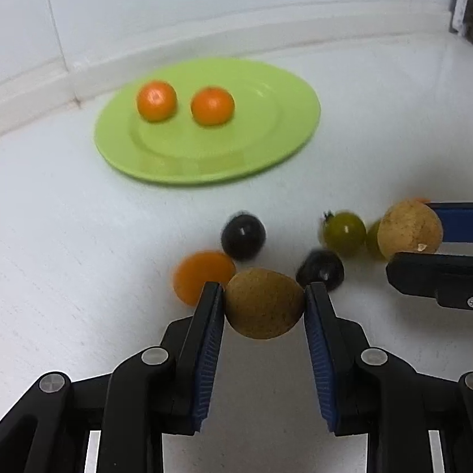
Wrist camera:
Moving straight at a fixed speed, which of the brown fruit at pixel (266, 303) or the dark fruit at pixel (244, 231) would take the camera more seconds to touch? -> the dark fruit
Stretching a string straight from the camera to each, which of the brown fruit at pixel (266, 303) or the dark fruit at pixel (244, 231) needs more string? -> the dark fruit
